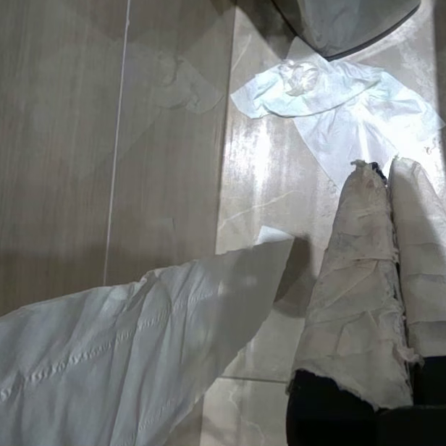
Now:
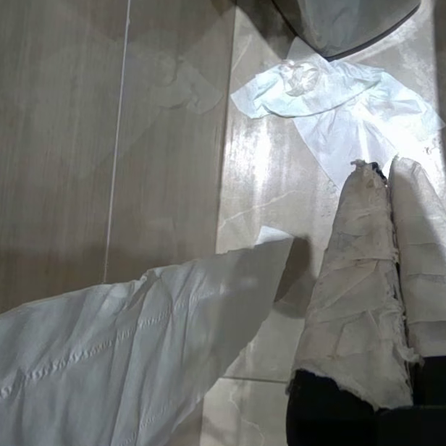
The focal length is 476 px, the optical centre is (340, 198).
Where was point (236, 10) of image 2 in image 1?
[236, 10]
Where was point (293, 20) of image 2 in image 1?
[293, 20]
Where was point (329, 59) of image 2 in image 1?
[328, 59]
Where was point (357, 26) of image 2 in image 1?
[357, 26]
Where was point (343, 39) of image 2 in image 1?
[343, 39]
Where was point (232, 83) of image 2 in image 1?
[231, 83]
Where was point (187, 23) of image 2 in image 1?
[187, 23]
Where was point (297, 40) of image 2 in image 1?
[296, 40]
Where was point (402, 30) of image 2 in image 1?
[402, 29]
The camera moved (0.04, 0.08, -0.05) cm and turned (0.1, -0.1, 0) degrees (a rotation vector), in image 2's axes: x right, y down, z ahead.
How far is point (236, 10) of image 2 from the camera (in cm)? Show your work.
Match in image 1: (236, 10)
Lens distortion: small
Without the rotation = (236, 10) rotated by (-0.1, 0.1, 0) degrees = (237, 11)
Parallax in x = 237 - 236 = 1 px, too small to triangulate
Depth ~ 63.6 cm
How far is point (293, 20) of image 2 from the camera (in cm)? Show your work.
Match in image 1: (293, 20)
Lens distortion: small
Without the rotation = (293, 20) rotated by (-0.1, 0.1, 0) degrees = (294, 21)
Parallax in x = 294 - 293 = 1 px, too small to triangulate
Depth ~ 57.6 cm
